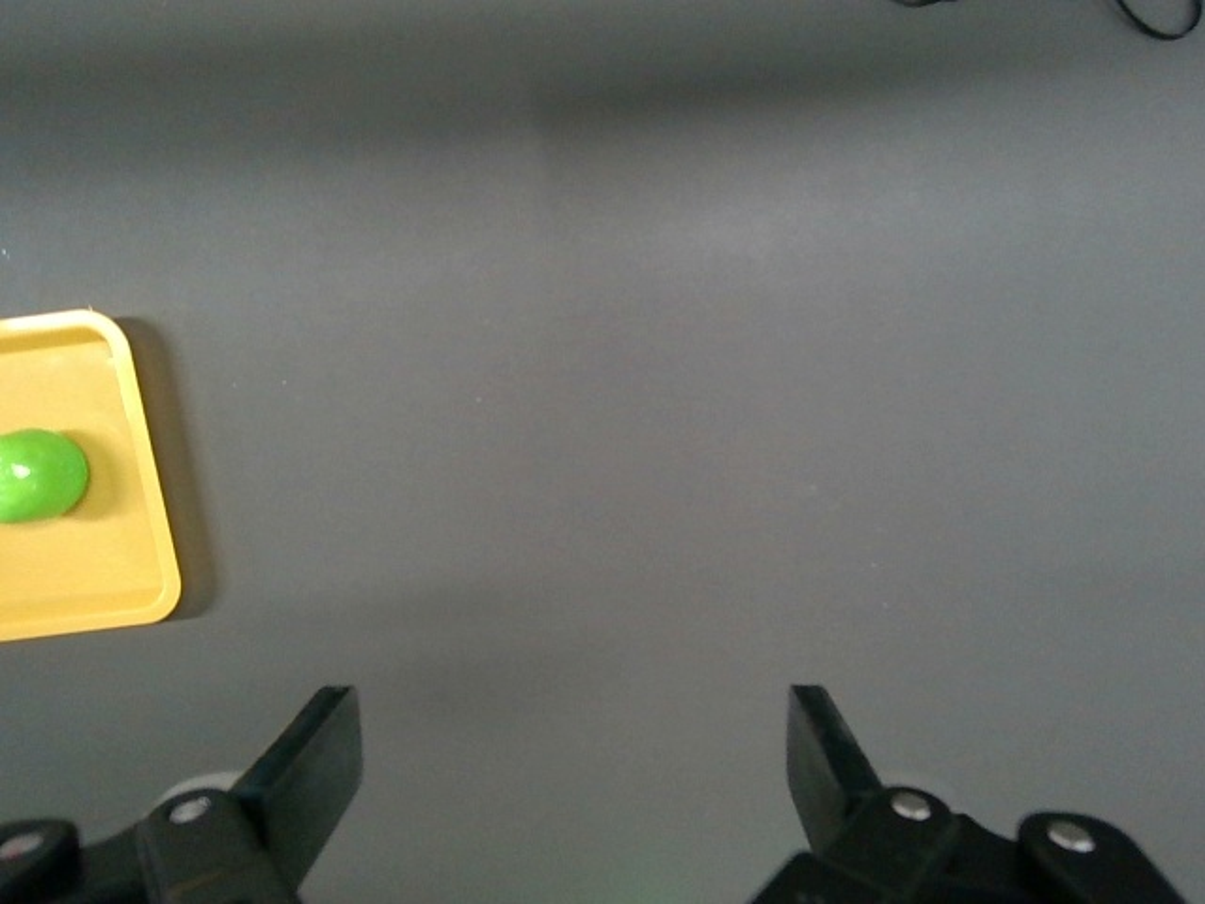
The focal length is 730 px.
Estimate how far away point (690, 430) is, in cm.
61.0
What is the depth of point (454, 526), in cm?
62.6
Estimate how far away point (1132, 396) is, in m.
0.599
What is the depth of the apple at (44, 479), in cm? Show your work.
True size ≈ 7.2 cm
Edge pixels: (44, 430), (44, 518)
Size in pixels = 518 - 430 = 88 px
Distance from the camera = focal length · true size / size in pixels = 730 · 7.2 / 88 = 59.7 cm
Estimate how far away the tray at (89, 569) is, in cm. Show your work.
True size ≈ 27.3 cm
Edge pixels: (90, 311), (90, 629)
Size in pixels = 629 - 311 = 318 px
Distance from the camera = focal length · true size / size in pixels = 730 · 27.3 / 318 = 62.7 cm
